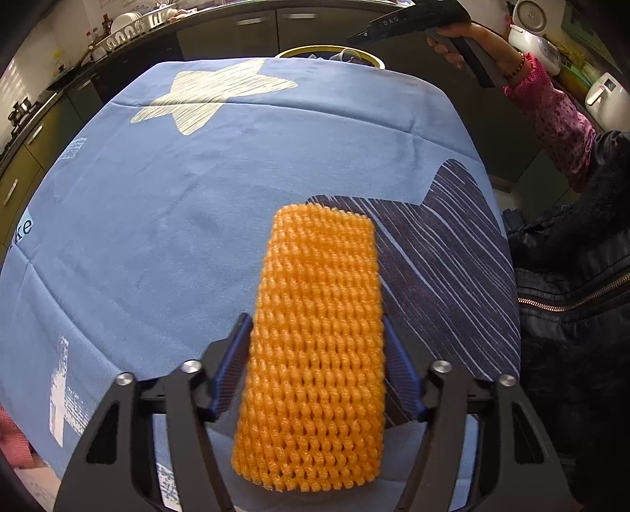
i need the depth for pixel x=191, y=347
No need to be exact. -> 12 centimetres
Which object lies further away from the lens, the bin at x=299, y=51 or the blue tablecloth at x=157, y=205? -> the bin
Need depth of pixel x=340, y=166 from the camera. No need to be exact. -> 17 centimetres
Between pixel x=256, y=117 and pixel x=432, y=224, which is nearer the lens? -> pixel x=432, y=224
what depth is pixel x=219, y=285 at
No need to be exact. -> 13 centimetres
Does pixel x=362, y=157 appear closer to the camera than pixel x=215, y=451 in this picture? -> nope
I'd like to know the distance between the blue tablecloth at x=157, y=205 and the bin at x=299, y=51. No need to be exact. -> 51 centimetres
